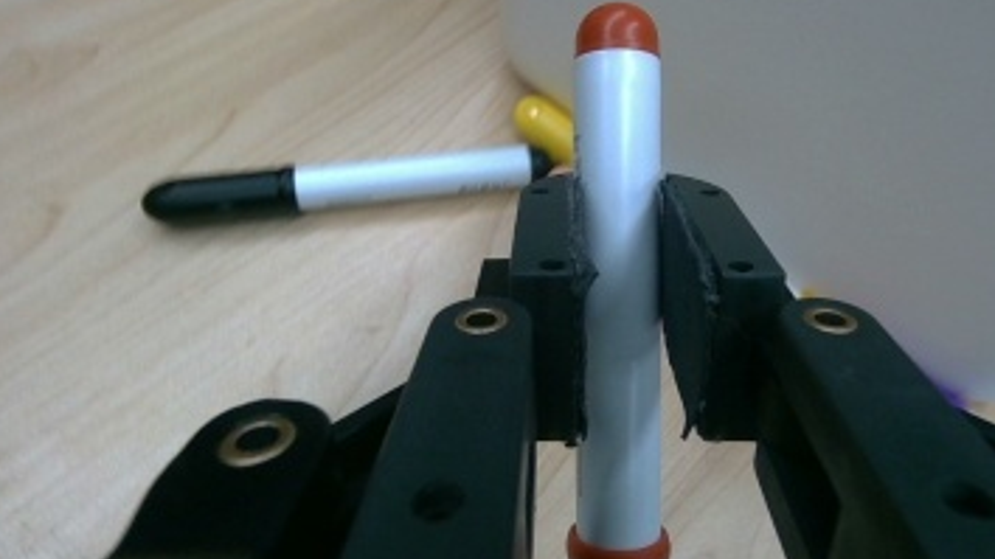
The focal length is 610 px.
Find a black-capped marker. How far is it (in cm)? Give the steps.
Position in the image: (293, 189)
Edge pixels: (144, 205), (550, 166)
Size in pixels = sqrt((550 - 144)**2 + (205 - 166)**2) = 408 px
Physical size ~ 13.3 cm
Depth = focal length * physical size / size in pixels = 610 * 13.3 / 408 = 19.9 cm
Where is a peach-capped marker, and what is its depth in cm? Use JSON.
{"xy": [616, 537], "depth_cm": 11.3}
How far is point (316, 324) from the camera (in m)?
0.194
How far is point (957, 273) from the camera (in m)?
0.166
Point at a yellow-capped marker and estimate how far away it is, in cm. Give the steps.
Position in the image: (543, 119)
Edge pixels: (543, 96), (543, 150)
Size in pixels = 150 - 96 = 54 px
Physical size ~ 2.1 cm
Depth = focal length * physical size / size in pixels = 610 * 2.1 / 54 = 23.7 cm
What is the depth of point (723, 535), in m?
0.179
